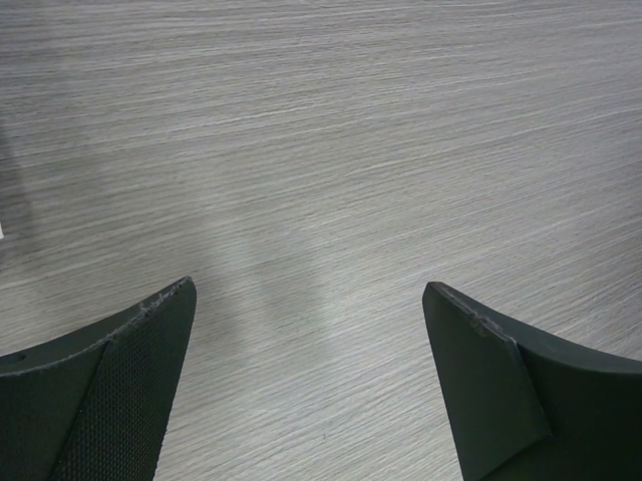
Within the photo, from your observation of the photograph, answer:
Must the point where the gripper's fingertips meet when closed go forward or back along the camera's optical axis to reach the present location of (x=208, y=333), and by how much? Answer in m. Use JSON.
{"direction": "forward", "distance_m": 0.085}

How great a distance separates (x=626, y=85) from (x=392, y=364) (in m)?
0.370

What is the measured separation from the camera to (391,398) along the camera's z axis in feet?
0.876

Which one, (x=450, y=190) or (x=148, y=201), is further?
(x=450, y=190)

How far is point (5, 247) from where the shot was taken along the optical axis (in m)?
0.207

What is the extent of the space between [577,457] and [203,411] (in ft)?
0.675

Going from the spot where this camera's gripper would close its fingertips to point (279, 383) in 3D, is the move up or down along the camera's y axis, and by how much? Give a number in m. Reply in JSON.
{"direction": "down", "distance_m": 0.069}

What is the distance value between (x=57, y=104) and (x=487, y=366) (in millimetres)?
255

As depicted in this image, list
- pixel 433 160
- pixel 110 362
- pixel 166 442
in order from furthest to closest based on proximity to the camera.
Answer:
pixel 433 160, pixel 166 442, pixel 110 362

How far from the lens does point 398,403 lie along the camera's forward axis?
26.8cm

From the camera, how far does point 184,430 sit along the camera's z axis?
0.733ft

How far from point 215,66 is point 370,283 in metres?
0.177

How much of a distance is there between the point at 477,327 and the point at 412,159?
0.214 meters

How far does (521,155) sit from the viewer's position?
33.2 centimetres

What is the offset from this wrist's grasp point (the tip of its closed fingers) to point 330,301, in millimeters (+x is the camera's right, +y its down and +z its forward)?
(9, 20, 112)

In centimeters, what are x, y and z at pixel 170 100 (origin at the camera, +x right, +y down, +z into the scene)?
(-9.5, -8.9, 24.4)

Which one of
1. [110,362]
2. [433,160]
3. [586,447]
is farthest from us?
[433,160]

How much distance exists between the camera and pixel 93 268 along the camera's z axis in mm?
219

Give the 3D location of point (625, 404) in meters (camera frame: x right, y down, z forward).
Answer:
(0.042, 0.023, 0.054)

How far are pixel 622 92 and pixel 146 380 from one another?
0.481 meters

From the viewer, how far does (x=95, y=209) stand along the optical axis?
8.78 inches

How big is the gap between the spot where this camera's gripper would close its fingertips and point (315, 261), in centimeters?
11.2

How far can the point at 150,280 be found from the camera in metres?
0.228

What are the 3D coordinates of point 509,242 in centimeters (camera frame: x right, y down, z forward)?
(15.1, -0.1, 31.6)

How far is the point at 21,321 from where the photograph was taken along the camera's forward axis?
0.673 ft

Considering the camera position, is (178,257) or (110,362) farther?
(178,257)

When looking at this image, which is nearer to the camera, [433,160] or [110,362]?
[110,362]
